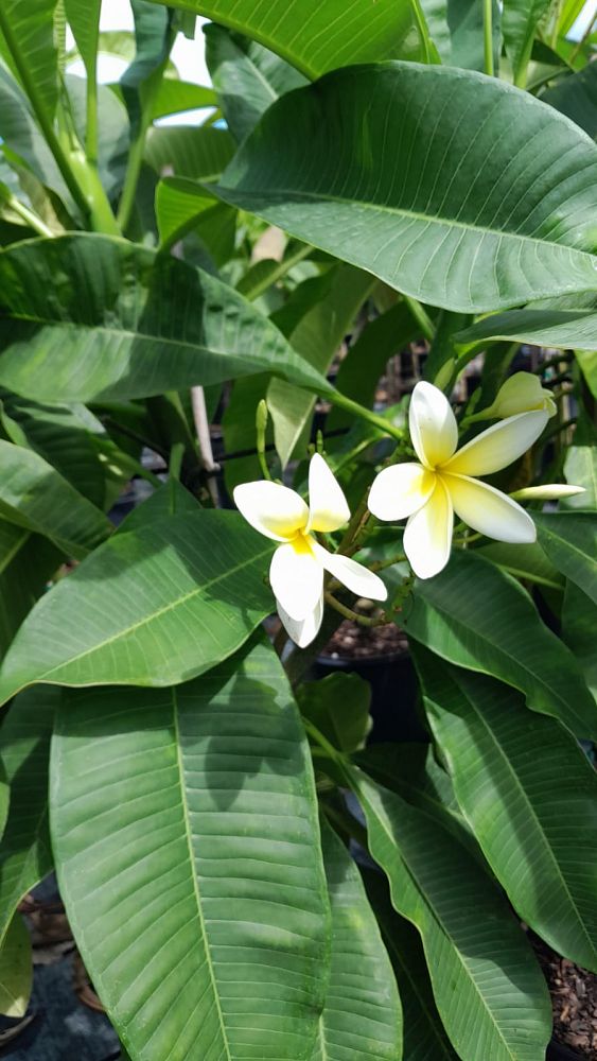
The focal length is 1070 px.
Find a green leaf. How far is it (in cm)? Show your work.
Position in the image: (314, 352)
Edges: (282, 467), (350, 267)
Span in pixels = sqrt((350 - 282)^2 + (467 - 267)^2) = 211 px
Actual span: about 13.1 cm
Distance from the camera = focal length * actual span / span in pixels = 1070 * 13.1 / 211 = 66.4 cm
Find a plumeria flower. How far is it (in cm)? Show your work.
Position in the image: (454, 481)
Edges: (405, 551), (522, 413)
Span in pixels = sqrt((522 - 405)^2 + (551 - 413)^2) = 181 px
Actual span: about 6.8 cm
Distance from the camera = focal length * actual span / span in pixels = 1070 * 6.8 / 181 = 40.2 cm
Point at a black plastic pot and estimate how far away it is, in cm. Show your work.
Position in the image: (384, 694)
Edges: (330, 656), (428, 738)
Span in pixels = sqrt((428 - 330)^2 + (738 - 656)^2) = 128 px
Actual span: about 11.1 cm
Distance from the camera = focal length * actual span / span in pixels = 1070 * 11.1 / 128 = 92.8 cm
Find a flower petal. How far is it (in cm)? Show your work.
Position in the image: (497, 445)
Edges: (450, 473), (548, 415)
Span in pixels = sqrt((548 - 450)^2 + (473 - 415)^2) = 114 px
Actual span: about 4.4 cm
Distance from the camera = focal length * actual span / span in pixels = 1070 * 4.4 / 114 = 41.3 cm
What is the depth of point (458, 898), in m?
0.531
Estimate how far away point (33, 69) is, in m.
0.519
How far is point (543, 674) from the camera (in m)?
0.509
